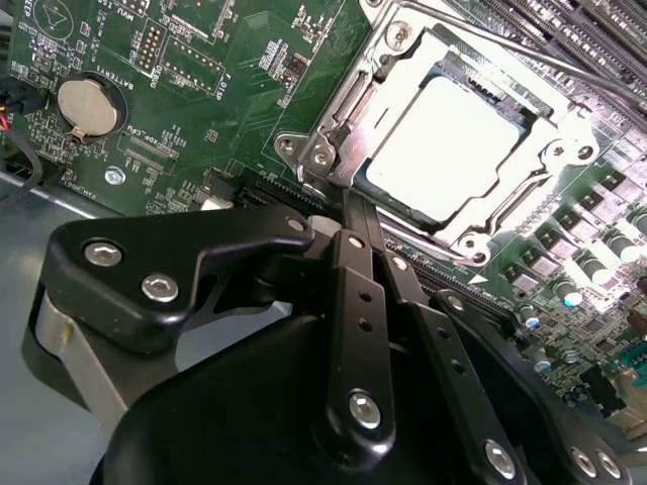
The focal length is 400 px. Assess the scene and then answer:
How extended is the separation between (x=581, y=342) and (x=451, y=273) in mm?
84

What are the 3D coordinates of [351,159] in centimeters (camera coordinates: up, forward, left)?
(2.9, 14.2, -1.0)

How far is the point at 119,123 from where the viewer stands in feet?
0.467

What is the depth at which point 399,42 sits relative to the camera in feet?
0.405

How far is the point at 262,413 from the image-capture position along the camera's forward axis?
0.062 m

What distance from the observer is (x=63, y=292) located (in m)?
0.068

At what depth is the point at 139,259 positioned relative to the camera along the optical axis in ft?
0.246

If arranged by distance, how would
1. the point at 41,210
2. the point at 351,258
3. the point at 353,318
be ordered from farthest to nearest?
the point at 41,210
the point at 351,258
the point at 353,318

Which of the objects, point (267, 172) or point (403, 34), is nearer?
point (403, 34)

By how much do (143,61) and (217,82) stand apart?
1.01 inches

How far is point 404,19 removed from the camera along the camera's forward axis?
0.397ft

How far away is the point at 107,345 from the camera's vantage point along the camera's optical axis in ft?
0.225

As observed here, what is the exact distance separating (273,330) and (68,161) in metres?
0.126

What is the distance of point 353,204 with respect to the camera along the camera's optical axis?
0.472 ft

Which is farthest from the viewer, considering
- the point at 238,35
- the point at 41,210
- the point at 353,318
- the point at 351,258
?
the point at 41,210

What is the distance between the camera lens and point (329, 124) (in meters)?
0.137

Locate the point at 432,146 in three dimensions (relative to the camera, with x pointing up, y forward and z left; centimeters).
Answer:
(3.3, 13.8, -3.8)

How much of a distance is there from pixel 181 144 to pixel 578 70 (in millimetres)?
139

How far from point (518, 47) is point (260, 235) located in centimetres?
10.2

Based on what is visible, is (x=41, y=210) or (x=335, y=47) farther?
(x=41, y=210)

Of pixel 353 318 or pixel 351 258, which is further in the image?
pixel 351 258

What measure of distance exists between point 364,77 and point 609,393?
19.1cm

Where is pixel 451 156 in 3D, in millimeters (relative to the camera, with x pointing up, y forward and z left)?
(29, 140, -45)
